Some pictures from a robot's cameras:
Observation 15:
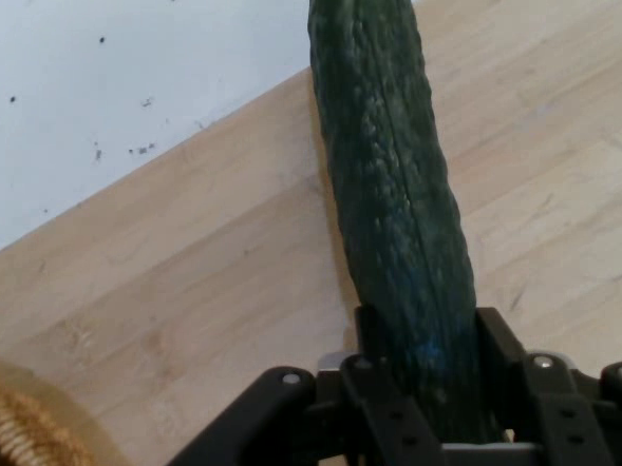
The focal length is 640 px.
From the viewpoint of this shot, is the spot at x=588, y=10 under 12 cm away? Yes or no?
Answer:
no
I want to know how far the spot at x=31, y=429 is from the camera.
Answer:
The depth is 20.0 cm.
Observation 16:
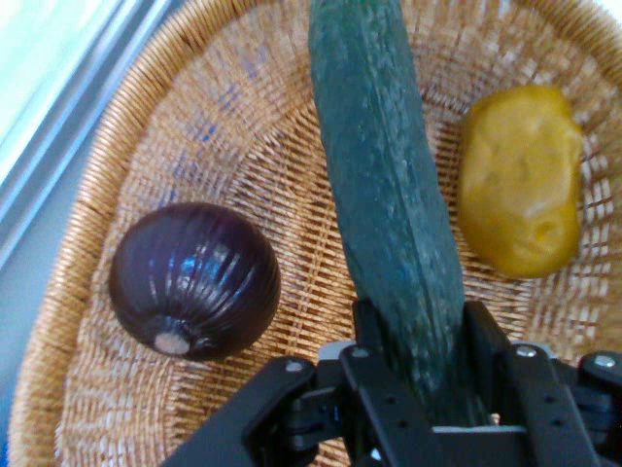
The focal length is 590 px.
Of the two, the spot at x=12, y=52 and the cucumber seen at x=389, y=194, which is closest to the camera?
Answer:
Should be the cucumber seen at x=389, y=194.
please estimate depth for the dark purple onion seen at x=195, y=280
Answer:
Somewhere near 25.2 cm.
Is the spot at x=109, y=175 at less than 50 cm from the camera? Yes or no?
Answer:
yes
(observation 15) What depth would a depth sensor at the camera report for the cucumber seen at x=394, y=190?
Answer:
17.2 cm from the camera.
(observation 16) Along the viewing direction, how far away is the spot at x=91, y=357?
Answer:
29.4 cm.
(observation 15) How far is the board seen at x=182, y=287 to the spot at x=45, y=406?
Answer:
roughly 7.8 cm
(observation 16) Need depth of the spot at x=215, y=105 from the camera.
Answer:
I'd say 32.1 cm.
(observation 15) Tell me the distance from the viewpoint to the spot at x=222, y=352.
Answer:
Depth: 26.8 cm.
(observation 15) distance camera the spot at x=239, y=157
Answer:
The camera is 28.7 cm from the spot at x=239, y=157.
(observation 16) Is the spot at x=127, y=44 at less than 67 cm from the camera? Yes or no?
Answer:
yes
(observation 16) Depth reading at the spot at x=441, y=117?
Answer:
The depth is 32.3 cm.
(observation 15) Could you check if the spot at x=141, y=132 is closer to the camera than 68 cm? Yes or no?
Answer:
yes
